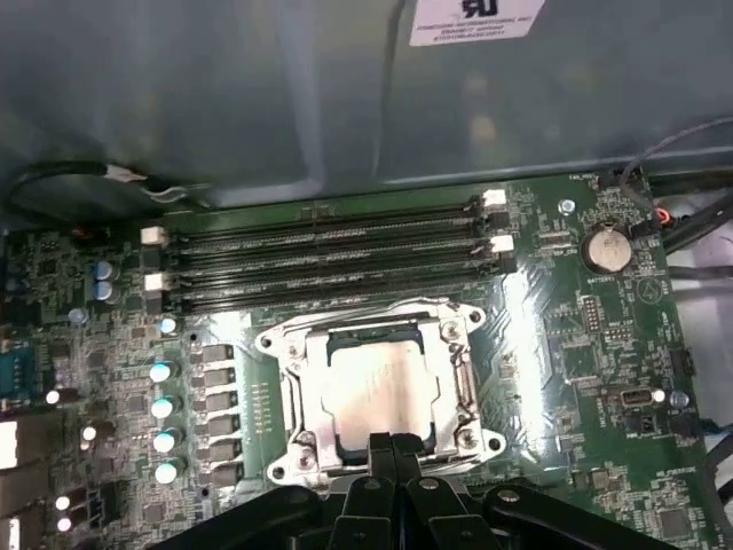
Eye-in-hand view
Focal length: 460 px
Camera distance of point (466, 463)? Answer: It's roughly 195 mm from the lens.
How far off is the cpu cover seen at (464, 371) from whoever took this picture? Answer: 198 mm or so.
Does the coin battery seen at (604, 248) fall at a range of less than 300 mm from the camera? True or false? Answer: True.
